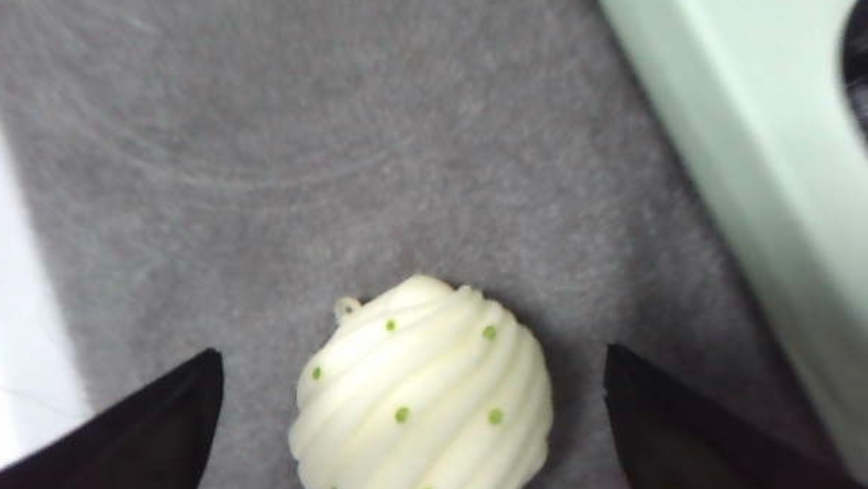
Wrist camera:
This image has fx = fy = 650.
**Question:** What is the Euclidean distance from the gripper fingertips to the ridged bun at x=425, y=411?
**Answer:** 1.0 centimetres.

